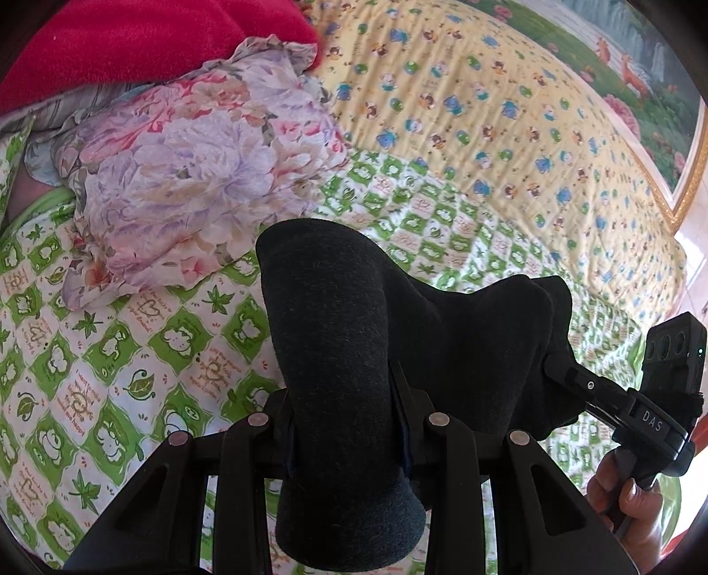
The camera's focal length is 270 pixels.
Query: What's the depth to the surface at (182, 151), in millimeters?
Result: 209 mm
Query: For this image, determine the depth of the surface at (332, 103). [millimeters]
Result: 382 mm
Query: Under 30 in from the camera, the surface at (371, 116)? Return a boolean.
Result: true
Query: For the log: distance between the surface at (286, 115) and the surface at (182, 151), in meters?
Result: 0.162 m
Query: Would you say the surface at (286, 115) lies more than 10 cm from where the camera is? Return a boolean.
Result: true
